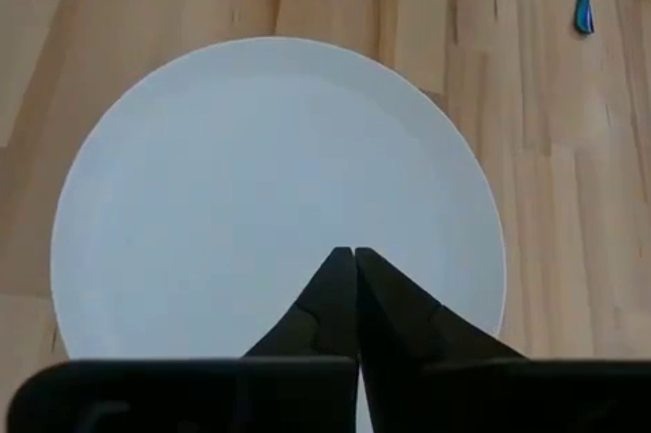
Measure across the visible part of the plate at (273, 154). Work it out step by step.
True size ≈ 25.8 cm
Edges: (56, 213), (485, 176)
Size in the image = √((485 - 56)² + (213 - 176)²) = 431 px
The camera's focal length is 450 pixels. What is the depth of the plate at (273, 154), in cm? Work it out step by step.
Distance = focal length × true size / size in the image = 450 × 25.8 / 431 = 26.9 cm
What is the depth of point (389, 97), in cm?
30.7
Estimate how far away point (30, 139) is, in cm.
25.5
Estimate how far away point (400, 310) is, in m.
0.073
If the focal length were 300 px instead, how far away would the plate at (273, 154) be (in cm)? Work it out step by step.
Distance = focal length × true size / size in the image = 300 × 25.8 / 431 = 18.0 cm
